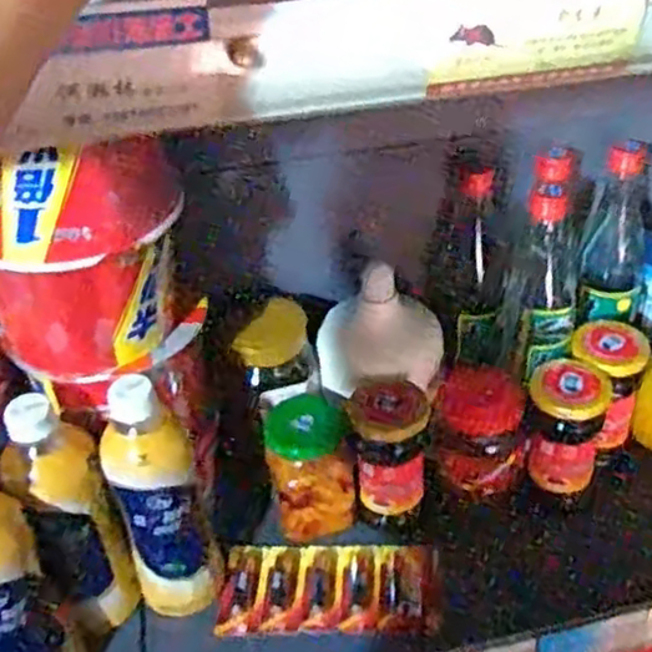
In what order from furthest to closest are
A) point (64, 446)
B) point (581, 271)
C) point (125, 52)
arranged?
point (581, 271) → point (64, 446) → point (125, 52)

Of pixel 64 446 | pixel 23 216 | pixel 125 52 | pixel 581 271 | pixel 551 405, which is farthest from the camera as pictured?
pixel 581 271

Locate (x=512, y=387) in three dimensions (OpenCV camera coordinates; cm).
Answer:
(15.7, 5.0, 70.1)

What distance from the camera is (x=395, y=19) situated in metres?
0.308

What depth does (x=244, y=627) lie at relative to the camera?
0.640 metres

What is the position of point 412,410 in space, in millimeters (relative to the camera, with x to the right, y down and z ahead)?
(68, 66, 662)

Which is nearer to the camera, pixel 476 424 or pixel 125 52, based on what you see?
pixel 125 52

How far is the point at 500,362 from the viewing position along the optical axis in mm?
702

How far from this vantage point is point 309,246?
693mm

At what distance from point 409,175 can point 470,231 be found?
0.230 feet

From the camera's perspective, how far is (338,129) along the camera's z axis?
0.670 metres

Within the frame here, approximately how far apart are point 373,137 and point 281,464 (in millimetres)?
270

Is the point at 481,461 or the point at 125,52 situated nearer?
the point at 125,52

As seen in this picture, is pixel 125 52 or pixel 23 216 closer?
pixel 125 52

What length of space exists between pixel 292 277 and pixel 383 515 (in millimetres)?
208

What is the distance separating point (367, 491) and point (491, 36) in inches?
17.47

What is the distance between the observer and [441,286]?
701 millimetres

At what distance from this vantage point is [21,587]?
539mm

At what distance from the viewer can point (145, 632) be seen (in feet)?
2.075

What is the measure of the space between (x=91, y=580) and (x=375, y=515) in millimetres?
223

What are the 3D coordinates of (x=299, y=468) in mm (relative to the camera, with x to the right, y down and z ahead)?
(-19, 108, 660)

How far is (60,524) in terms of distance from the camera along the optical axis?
55.9 cm

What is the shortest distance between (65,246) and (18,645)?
25.9 centimetres
